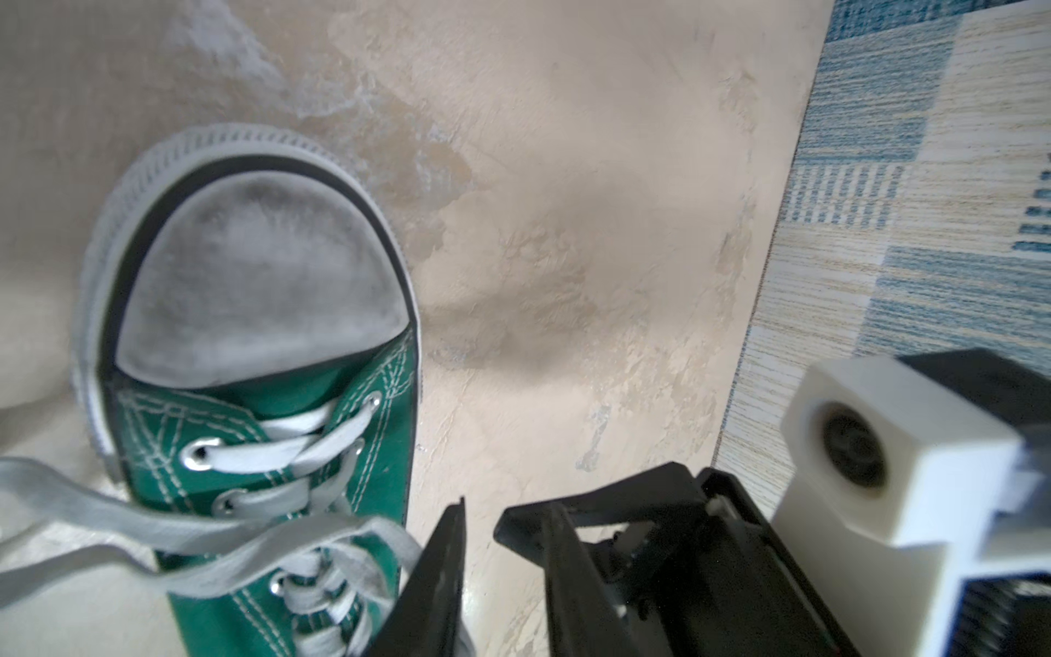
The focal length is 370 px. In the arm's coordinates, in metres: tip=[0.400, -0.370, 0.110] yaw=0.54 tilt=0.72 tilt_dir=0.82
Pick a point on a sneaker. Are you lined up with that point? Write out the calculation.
Sneaker: at (246, 332)
Where the gripper would land if lowered straight down: (398, 426)
Offset right in the image ~ -0.042 m
Offset up in the image ~ 0.047 m
Image right, in the arm's axes = (cos(yaw), sin(yaw)) = (cos(0.54), sin(0.54)) = (0.858, 0.514)
Image up, in the arm's axes = (-sin(yaw), cos(yaw)) = (-0.514, 0.858)
Move = offset right * image right + offset up * image up = -0.042 * (0.858, 0.514) + 0.047 * (-0.514, 0.858) = (-0.060, 0.019) m
Target = tip + move = (0.400, -0.370) + (-0.060, 0.019) = (0.340, -0.351) m
Distance to move = sqrt((-0.060)**2 + 0.019**2) = 0.063 m
Lined up (within 0.02 m)? 0.063 >= 0.02, so no
